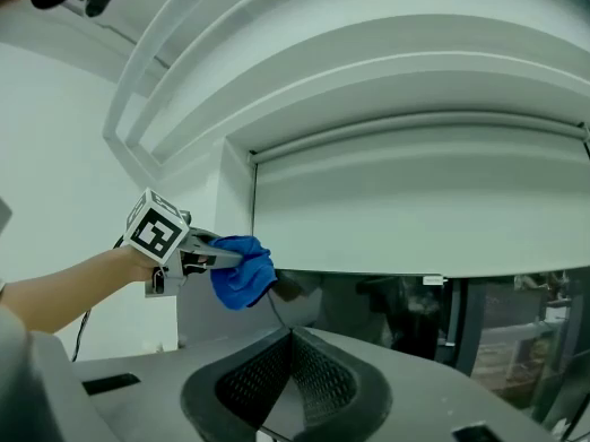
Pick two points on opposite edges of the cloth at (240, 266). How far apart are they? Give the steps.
Physical size ≈ 13.0 cm
Opposite edges: (232, 237), (252, 306)
Size in the image = √((252 - 232)² + (306 - 237)²) = 72 px
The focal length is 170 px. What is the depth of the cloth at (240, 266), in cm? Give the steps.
Distance from the camera = focal length · physical size / size in the image = 170 · 13.0 / 72 = 30.7 cm
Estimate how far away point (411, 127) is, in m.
0.506
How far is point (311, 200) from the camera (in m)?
0.698
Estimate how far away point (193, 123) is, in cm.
78.4
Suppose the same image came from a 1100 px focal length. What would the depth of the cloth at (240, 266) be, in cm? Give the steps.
Distance from the camera = focal length · physical size / size in the image = 1100 · 13.0 / 72 = 198.6 cm
